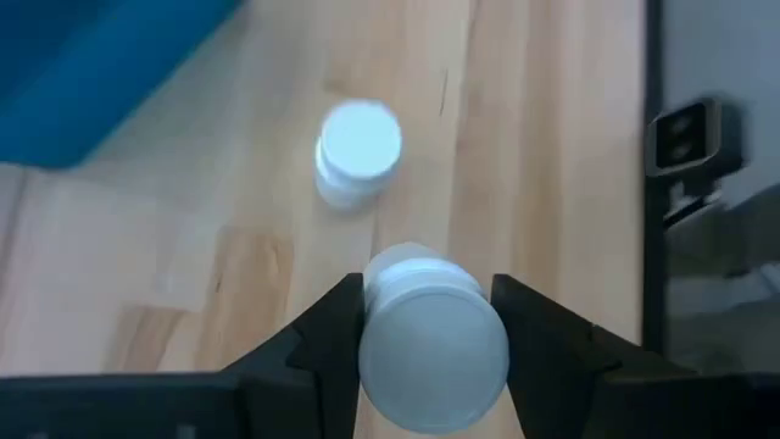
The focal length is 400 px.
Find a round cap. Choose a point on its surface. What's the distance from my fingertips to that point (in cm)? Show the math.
Where the fingertips would meet: at (429, 293), depth ≈ 11.0 cm
Round cap: at (361, 129), depth ≈ 18.4 cm
Forward = object depth - fingertip depth = 18.4 - 11.0 = 7.4 cm
Right of the fingertips ≈ -2.5 cm
Down from the fingertips ≈ -6.3 cm
Straight-line distance = sqrt(forward^2 + right^2 + down^2) = sqrt(7.4^2 + (-2.5)^2 + (-6.3)^2) = 10.0 cm
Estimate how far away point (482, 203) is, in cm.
26.5
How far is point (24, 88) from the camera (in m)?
0.160
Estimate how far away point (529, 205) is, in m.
0.272
